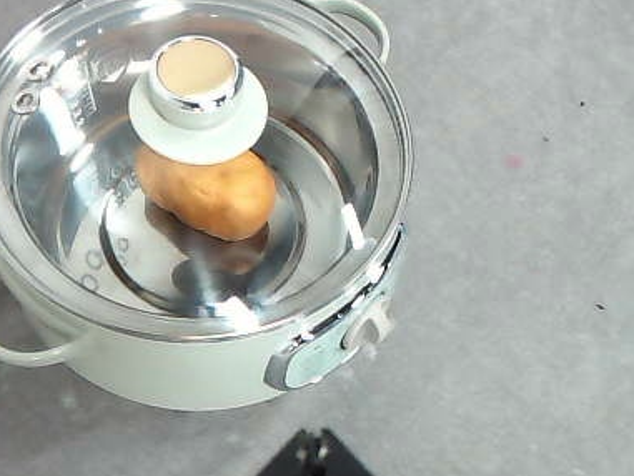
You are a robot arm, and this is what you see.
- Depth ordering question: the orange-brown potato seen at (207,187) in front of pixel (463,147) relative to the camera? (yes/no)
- yes
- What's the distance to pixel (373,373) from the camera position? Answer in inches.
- 20.1 in
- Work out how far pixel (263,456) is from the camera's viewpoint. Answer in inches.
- 18.8 in
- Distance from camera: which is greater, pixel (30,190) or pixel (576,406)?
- pixel (576,406)
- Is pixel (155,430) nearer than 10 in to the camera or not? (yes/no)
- no
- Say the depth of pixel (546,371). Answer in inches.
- 20.6 in
